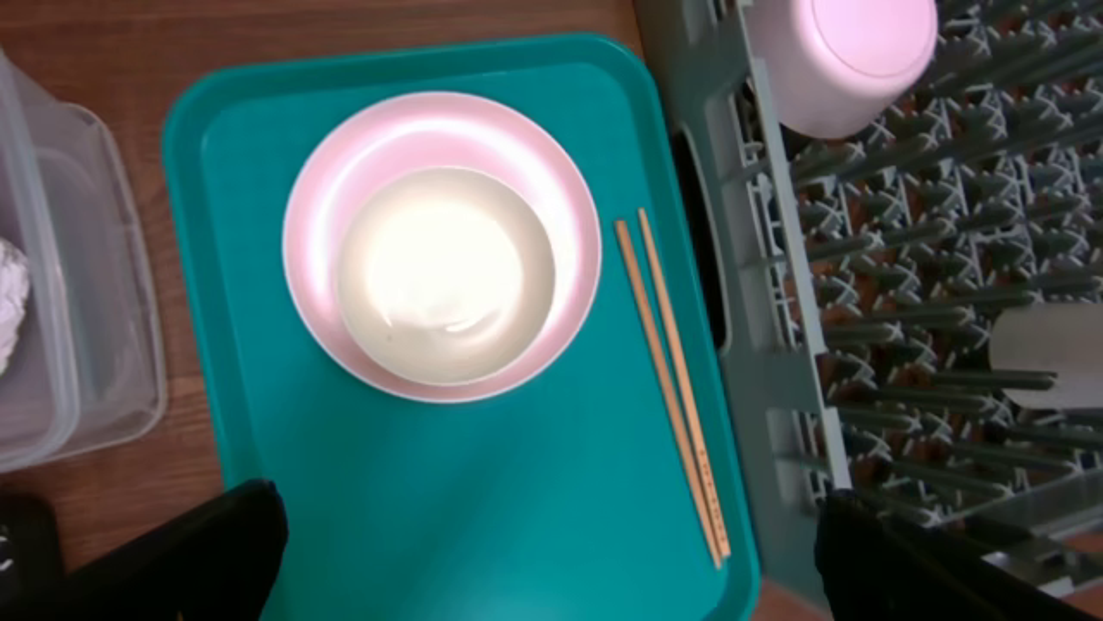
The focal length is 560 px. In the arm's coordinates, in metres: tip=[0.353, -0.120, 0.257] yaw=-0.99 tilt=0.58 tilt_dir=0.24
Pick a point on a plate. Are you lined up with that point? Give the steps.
Plate: pixel (330, 190)
Where the gripper would land: (460, 404)
Error right in the image ≈ -0.080 m
Error up in the image ≈ 0.126 m
Image right, in the arm's axes = (cos(yaw), sin(yaw)) = (cos(-0.99), sin(-0.99)) = (0.549, -0.836)
Image up, in the arm's axes = (-sin(yaw), cos(yaw)) = (0.836, 0.549)
Move = error right * image right + error up * image up = -0.080 * (0.549, -0.836) + 0.126 * (0.836, 0.549) = (0.061, 0.136) m
Goal = tip + move = (0.353, -0.120) + (0.061, 0.136) = (0.414, 0.016) m
Distance to move = sqrt(0.061^2 + 0.136^2) = 0.149 m
Lined up (within 0.02 m)? 0.149 >= 0.02, so no
